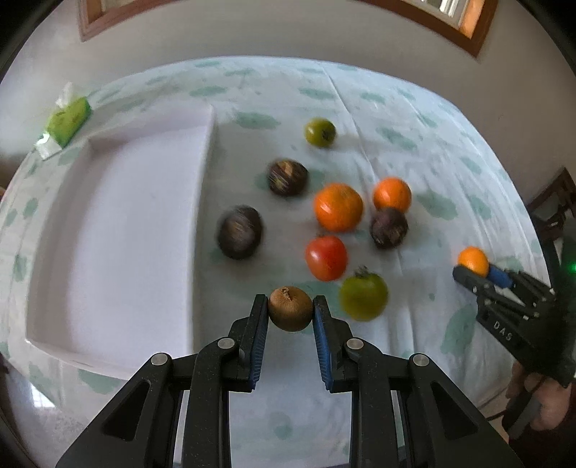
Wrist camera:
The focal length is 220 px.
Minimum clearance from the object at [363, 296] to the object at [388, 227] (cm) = 4 cm
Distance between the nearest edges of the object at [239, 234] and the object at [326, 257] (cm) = 3 cm
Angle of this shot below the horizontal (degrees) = 61°
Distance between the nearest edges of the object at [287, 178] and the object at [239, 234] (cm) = 4 cm
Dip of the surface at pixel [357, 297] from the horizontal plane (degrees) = 35°
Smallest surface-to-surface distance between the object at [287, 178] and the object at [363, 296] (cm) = 9 cm
